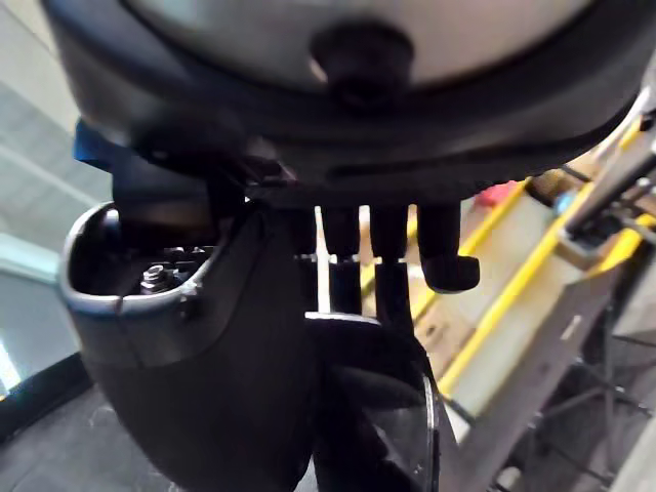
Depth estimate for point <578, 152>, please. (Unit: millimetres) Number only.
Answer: 61
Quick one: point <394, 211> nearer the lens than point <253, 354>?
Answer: No.
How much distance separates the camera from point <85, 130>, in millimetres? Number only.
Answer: 61
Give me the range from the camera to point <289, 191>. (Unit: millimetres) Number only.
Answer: 73
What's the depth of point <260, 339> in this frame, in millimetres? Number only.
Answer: 64
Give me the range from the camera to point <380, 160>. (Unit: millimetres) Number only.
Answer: 57
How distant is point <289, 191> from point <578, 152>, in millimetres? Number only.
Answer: 60
